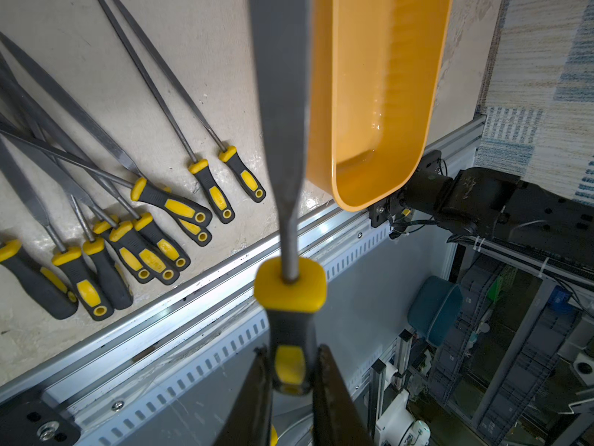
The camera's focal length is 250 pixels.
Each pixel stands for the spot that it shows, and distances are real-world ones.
The Euclidean distance from pixel (179, 328) to pixel (223, 401) measures 0.139 meters.
Of pixel (223, 401) and pixel (144, 229), the lower depth value goes to pixel (144, 229).
The depth of pixel (63, 254) is 0.169 meters.
Pixel (179, 328) lies at roughly 0.256 meters from the camera.
Between pixel (61, 93) and pixel (259, 318), the one closer to the camera is pixel (61, 93).
In camera coordinates, pixel (512, 228) has a depth of 0.295 meters.
